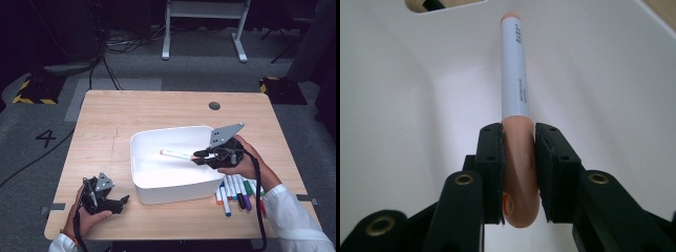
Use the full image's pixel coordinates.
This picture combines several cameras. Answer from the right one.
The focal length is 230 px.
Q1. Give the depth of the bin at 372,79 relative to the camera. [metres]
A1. It's about 0.179 metres away.

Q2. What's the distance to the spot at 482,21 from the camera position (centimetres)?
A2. Estimated at 23.8 centimetres.

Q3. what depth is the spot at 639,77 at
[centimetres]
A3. Approximately 15.6 centimetres.

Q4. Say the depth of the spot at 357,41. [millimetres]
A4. It's roughly 165 millimetres from the lens.

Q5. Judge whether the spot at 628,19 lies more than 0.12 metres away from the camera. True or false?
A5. True

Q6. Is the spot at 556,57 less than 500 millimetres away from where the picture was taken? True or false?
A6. True

